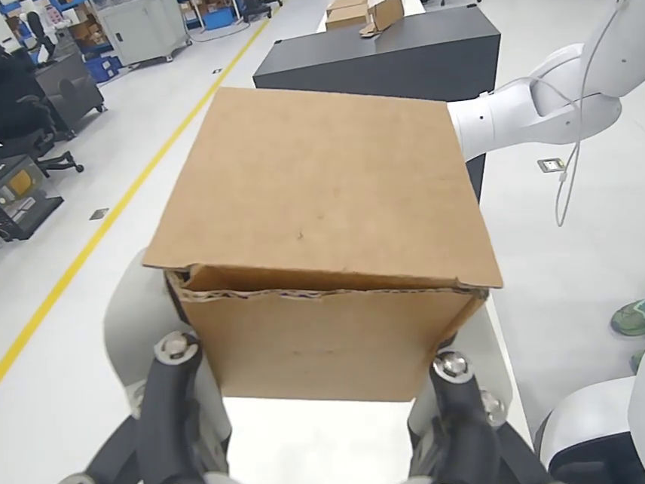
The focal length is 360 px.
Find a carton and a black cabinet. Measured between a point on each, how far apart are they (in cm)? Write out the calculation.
Carton: at (322, 226), depth ≈ 8.9 cm
Black cabinet: at (389, 53), depth ≈ 103.0 cm
Gap across the image ≈ 66.1 cm
Depth gap = 103.0 − 8.9 = 94.1 cm
Total distance = √(gap across the image² + depth gap²) = √(66.1² + 94.1²) = 115.0 cm
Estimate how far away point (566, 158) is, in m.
1.936
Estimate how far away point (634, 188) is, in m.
1.686
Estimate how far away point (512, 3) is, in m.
4.039
